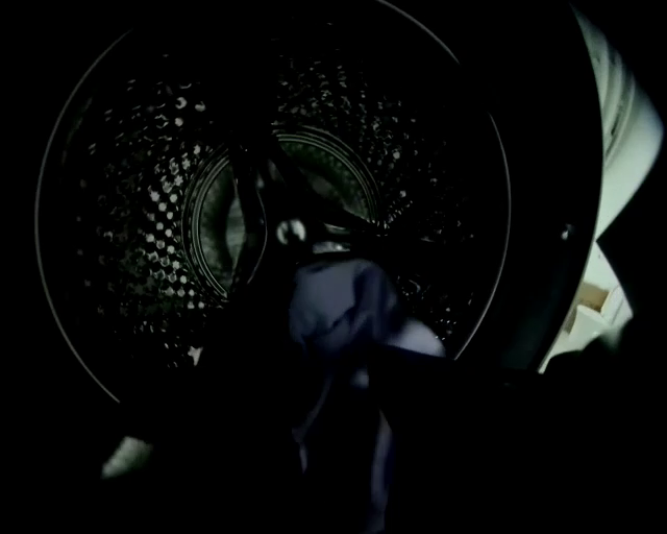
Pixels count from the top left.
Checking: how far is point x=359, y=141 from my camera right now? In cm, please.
around 30.7 cm
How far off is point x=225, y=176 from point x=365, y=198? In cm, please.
around 36.5 cm
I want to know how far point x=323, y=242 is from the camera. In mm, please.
around 432 mm
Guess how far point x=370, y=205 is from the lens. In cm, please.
around 43.8 cm
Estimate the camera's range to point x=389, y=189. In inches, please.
around 14.8 in
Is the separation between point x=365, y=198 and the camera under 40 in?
yes
